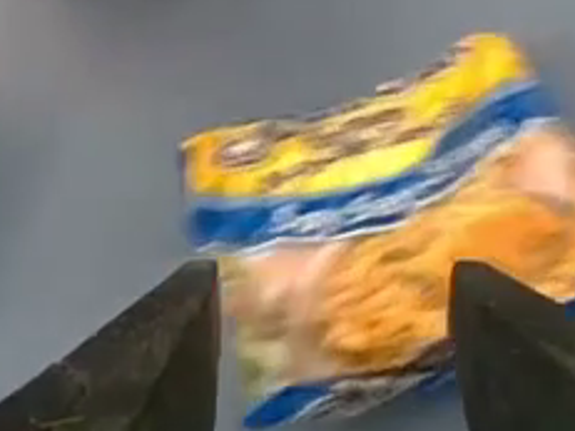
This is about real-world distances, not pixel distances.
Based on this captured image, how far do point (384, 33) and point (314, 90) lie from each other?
0.124 ft

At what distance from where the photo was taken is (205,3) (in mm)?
350

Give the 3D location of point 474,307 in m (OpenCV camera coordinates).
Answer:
(0.022, 0.011, 0.097)

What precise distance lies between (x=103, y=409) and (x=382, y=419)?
0.176 metres

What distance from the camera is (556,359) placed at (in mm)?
77

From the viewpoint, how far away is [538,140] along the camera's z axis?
9.01 inches

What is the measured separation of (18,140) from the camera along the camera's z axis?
32.8 centimetres

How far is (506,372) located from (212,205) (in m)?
0.167

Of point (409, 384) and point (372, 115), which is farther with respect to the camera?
point (372, 115)

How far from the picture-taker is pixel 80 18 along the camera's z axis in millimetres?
364

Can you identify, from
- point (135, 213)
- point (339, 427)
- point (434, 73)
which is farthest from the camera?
point (135, 213)

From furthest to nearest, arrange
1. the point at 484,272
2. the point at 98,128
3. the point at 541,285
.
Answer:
the point at 98,128 → the point at 541,285 → the point at 484,272

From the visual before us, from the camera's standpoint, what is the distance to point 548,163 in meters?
0.224

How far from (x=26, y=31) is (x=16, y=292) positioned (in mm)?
143

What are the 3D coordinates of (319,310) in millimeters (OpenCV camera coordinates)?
(8, 25, 217)

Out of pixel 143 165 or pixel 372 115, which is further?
pixel 143 165

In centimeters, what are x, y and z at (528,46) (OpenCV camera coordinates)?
(8.9, -6.3, 29.6)

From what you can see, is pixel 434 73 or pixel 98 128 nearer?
pixel 434 73

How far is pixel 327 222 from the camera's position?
232 millimetres

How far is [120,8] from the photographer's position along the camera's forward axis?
1.188 ft

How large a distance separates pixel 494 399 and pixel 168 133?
236mm

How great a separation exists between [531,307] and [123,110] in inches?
10.10

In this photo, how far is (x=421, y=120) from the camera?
9.68 inches
